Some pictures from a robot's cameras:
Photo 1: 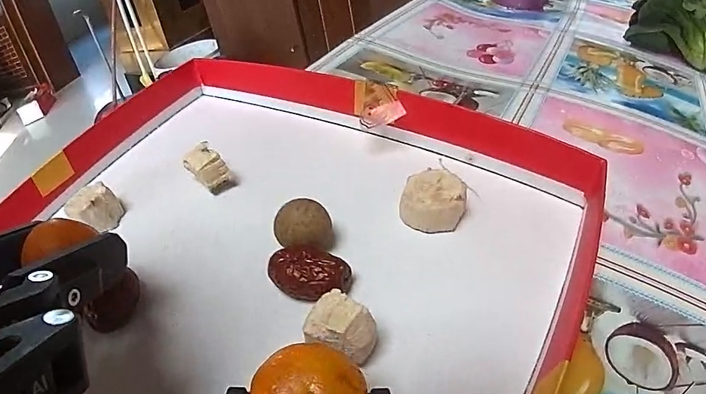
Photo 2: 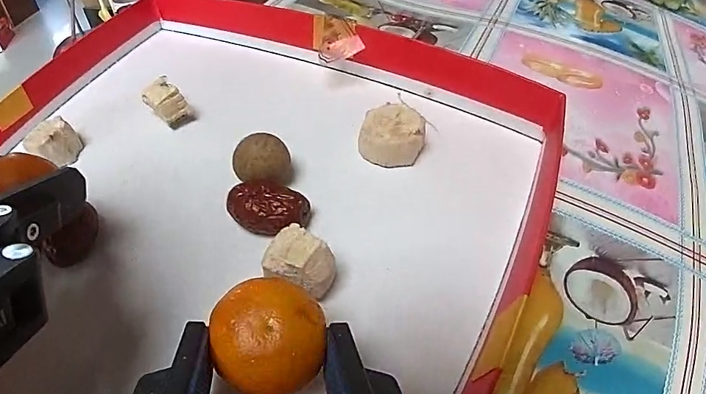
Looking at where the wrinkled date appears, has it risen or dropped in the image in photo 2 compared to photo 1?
risen
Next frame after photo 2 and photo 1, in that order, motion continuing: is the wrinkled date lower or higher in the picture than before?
lower
